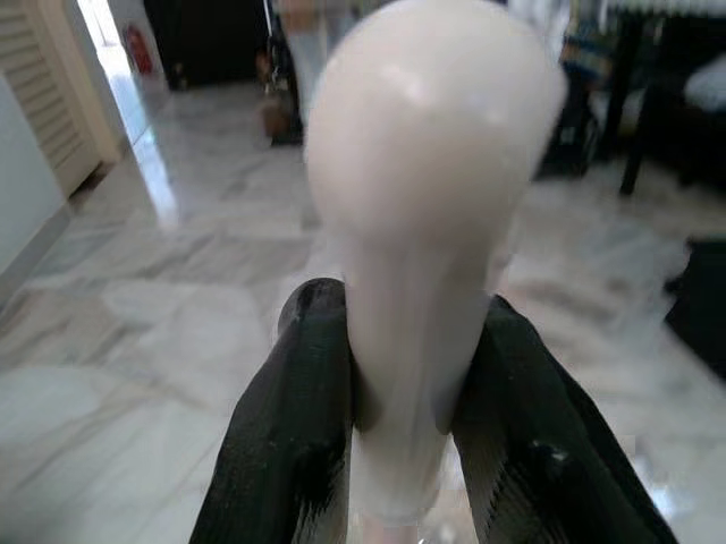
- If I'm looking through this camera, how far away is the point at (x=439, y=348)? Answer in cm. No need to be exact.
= 7
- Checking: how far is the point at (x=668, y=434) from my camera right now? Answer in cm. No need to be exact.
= 94
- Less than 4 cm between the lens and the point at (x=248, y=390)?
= Nope
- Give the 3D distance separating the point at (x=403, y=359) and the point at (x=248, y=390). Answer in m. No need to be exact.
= 0.04
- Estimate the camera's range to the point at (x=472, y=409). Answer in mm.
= 72
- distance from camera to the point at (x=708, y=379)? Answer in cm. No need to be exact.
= 104
